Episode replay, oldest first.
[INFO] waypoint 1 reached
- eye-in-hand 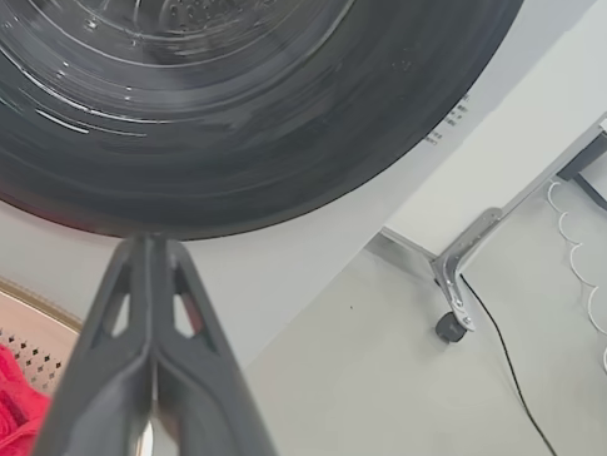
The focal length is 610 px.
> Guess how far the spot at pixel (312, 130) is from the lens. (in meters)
0.421
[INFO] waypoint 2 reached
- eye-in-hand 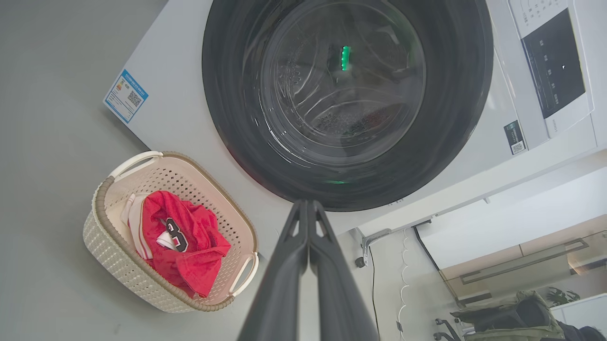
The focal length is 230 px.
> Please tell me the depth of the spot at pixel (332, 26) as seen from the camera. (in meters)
0.391
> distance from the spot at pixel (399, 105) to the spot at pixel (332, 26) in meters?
0.179
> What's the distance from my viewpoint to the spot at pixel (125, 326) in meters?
0.384
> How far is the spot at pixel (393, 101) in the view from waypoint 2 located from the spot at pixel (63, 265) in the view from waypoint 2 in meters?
0.594
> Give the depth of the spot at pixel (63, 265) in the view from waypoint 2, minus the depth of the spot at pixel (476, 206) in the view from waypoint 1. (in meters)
-0.954
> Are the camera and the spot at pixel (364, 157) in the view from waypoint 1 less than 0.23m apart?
Nope
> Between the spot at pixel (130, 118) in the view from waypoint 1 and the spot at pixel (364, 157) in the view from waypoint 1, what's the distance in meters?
0.159
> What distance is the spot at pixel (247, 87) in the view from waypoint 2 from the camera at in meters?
0.424
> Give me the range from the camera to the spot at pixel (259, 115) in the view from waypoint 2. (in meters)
0.446
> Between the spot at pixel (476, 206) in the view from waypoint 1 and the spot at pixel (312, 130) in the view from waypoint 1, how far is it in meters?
0.917
